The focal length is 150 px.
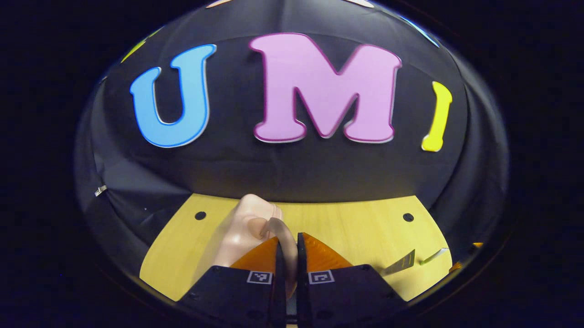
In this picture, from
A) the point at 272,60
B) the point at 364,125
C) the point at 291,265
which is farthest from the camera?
the point at 364,125

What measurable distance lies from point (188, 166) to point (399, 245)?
778 mm

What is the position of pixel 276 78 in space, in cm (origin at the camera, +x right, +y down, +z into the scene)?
(-3.0, -19.9, 23.9)

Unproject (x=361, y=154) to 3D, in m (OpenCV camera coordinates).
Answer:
(0.185, -0.035, 0.354)

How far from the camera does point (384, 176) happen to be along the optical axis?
15.55 inches

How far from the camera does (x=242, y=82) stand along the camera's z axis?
0.243 metres

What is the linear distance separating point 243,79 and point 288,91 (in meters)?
0.099

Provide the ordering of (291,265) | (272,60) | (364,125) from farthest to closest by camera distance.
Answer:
(364,125) → (272,60) → (291,265)

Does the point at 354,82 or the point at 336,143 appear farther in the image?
the point at 336,143

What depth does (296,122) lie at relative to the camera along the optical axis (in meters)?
0.305

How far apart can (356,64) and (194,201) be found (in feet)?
2.692

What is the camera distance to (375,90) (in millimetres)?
240

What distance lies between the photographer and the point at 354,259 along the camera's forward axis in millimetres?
314

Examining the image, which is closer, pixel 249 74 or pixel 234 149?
pixel 249 74

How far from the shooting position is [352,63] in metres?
0.208

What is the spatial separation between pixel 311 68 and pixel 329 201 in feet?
1.629

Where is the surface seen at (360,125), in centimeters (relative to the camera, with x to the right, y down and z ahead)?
(15.9, -10.8, 29.6)

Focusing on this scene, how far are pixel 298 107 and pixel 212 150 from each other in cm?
25.8

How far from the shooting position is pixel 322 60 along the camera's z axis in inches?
8.31

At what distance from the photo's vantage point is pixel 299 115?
0.965ft

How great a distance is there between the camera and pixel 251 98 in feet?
0.878

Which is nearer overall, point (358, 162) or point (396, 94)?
point (396, 94)

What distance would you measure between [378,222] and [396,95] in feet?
1.574
